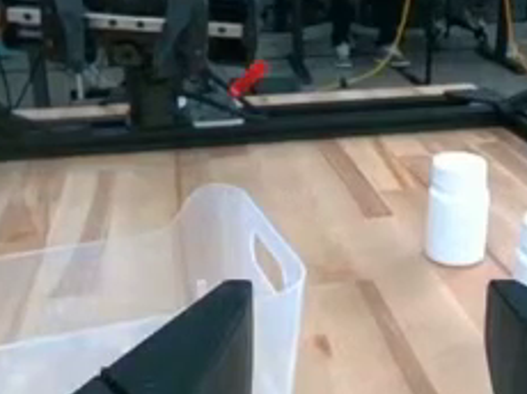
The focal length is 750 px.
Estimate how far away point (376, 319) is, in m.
0.45
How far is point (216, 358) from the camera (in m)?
0.08
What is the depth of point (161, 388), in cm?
7.1
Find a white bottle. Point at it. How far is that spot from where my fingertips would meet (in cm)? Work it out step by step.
Where the fingertips would meet: pixel (384, 324), depth ≈ 10.9 cm
White bottle: pixel (459, 170), depth ≈ 49.4 cm
Forward = object depth - fingertip depth = 49.4 - 10.9 = 38.5 cm
Right of the fingertips ≈ 8.7 cm
Down from the fingertips ≈ -3.6 cm
Total distance = √(forward² + right² + down²) = √(38.5² + 8.7² + (-3.6)²) = 39.6 cm
